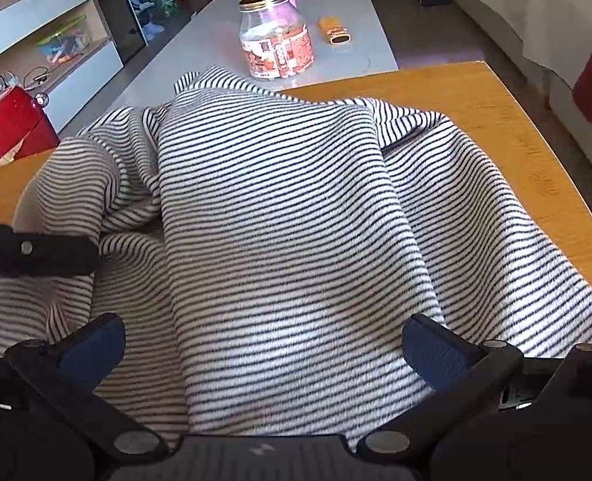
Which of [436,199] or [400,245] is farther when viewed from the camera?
[436,199]

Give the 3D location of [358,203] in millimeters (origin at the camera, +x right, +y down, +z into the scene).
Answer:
(30, -17, 202)

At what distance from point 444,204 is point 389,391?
106mm

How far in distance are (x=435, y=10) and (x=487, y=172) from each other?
2228mm

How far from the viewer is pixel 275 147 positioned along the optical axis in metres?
0.232

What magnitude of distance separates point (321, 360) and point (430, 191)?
0.110 m

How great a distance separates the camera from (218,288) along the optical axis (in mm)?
186

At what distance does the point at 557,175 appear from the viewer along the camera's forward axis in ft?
0.734

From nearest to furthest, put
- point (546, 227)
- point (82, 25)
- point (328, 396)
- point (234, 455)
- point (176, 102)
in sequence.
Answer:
1. point (234, 455)
2. point (328, 396)
3. point (546, 227)
4. point (176, 102)
5. point (82, 25)

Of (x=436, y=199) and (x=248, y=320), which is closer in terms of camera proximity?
(x=248, y=320)

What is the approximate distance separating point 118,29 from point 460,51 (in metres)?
2.247

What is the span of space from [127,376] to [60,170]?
14.4cm

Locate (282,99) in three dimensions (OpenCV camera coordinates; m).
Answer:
(-0.008, -0.088, 0.256)

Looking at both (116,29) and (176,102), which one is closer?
(176,102)

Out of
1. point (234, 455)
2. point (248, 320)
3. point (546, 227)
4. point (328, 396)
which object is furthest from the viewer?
point (546, 227)

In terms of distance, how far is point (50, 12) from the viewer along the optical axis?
1.846 meters

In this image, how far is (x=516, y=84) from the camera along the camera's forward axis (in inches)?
49.31

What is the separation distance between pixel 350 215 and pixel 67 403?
157 millimetres

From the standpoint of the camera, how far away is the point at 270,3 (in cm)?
61.9

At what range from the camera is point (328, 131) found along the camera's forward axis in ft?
0.765

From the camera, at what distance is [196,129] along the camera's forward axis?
0.238m

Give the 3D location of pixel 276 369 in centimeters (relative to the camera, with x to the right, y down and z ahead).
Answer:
(-0.7, 5.1, 16.3)

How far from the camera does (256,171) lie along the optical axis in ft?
0.739
